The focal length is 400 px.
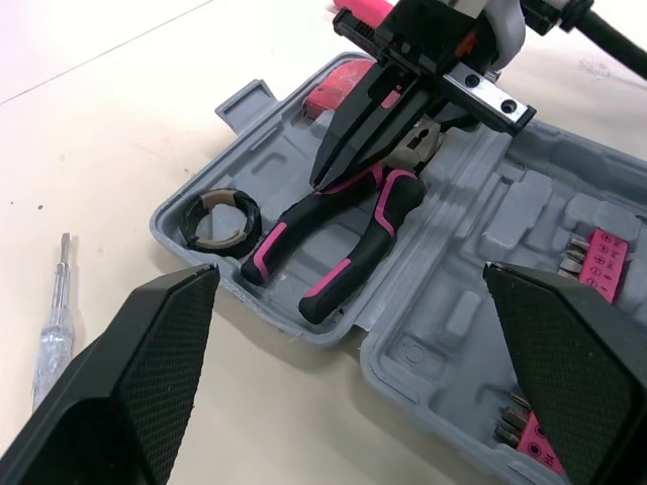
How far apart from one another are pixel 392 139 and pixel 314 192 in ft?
0.169

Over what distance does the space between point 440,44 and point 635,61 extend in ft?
0.328

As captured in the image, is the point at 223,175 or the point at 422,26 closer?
the point at 422,26

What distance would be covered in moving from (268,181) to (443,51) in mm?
113

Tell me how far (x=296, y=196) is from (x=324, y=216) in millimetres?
21

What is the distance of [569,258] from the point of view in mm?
195

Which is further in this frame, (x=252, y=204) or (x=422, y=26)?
(x=252, y=204)

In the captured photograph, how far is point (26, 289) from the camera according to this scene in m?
0.204

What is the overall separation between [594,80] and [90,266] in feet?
1.222

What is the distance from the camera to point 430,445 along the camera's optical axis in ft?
0.510

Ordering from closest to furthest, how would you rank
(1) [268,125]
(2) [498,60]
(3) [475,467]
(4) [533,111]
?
(3) [475,467], (4) [533,111], (2) [498,60], (1) [268,125]

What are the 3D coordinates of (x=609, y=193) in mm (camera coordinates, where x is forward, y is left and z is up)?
(231, -170, 31)

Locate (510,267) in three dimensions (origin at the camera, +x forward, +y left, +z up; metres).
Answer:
(0.093, -0.045, -0.005)

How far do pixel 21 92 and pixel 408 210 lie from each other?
31.5 cm

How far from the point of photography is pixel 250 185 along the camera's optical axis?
22.7cm

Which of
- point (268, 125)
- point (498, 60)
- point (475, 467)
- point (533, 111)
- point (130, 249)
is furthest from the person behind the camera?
point (268, 125)

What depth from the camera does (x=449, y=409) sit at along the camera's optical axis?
15.4cm

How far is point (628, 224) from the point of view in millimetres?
204

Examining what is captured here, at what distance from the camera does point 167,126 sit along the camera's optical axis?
27.5cm

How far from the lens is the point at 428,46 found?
16.9 centimetres

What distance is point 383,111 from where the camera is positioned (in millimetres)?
189

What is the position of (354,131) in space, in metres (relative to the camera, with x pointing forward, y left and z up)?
(0.200, -0.016, 0.058)
